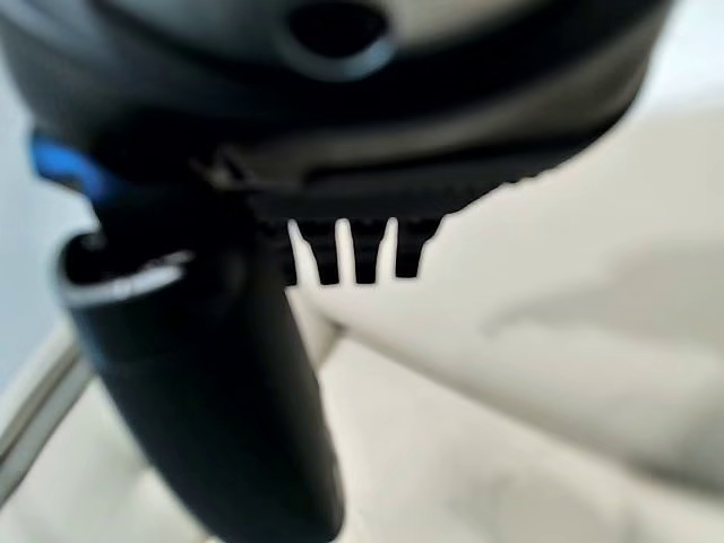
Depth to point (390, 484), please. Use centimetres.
37.4 centimetres
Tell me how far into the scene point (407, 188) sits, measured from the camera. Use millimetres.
73 millimetres
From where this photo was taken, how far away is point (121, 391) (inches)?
2.9 inches
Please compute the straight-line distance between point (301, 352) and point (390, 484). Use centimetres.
34.4 centimetres
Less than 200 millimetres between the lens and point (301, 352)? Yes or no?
yes
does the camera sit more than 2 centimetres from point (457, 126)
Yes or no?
yes
